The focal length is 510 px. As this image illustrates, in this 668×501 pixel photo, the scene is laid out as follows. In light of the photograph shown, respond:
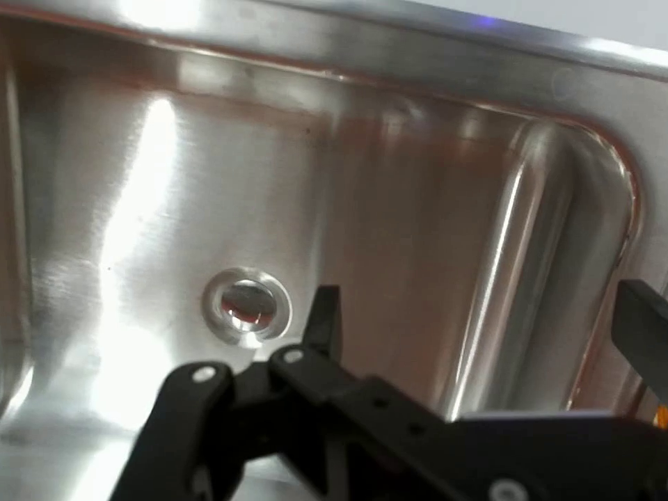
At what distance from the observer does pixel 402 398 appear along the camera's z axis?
3.65 inches

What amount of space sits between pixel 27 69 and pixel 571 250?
1.184 feet

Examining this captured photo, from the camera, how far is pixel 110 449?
0.417m

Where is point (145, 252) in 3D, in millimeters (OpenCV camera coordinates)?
(-136, 2, 386)

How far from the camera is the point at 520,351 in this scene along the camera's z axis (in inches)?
12.99

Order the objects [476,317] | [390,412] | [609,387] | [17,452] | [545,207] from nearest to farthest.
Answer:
[390,412], [609,387], [545,207], [476,317], [17,452]

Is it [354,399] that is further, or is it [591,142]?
[591,142]

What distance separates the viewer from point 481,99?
0.239 m

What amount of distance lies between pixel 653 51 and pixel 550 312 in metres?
0.153

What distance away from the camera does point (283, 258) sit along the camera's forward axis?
37.3 cm

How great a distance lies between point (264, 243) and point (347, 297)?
0.234 ft

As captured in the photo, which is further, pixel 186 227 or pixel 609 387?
pixel 186 227

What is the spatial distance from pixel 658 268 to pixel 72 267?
38.4 cm

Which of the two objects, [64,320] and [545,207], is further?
[64,320]

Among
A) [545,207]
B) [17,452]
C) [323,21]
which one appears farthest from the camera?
[17,452]

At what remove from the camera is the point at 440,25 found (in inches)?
8.70

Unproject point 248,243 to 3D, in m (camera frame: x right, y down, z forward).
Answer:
(-0.060, -0.005, 0.373)

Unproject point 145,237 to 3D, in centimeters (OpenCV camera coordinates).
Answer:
(-13.5, -0.9, 38.1)

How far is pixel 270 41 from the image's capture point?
234mm

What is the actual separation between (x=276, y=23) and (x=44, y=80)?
0.206m

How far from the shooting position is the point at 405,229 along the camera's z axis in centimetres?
35.2

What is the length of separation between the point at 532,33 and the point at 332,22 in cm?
8.9

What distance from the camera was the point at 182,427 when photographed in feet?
0.314
